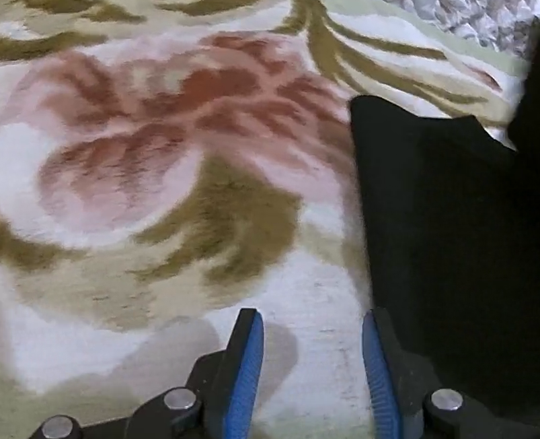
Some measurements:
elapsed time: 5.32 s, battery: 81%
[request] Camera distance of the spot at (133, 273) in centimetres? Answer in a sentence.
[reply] The spot at (133, 273) has a depth from the camera of 14.6 cm.
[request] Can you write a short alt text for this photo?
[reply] Two blue-tipped gripper fingers reach over a floral fabric with a black item lying on it.
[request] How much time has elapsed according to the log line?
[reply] 5.32 s
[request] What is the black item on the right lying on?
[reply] A floral-patterned fabric
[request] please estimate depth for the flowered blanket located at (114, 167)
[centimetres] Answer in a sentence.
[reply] The camera sees the flowered blanket located at (114, 167) at a depth of 17.8 cm.
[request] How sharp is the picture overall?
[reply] It is rather soft and slightly blurry, without crisp fine detail.
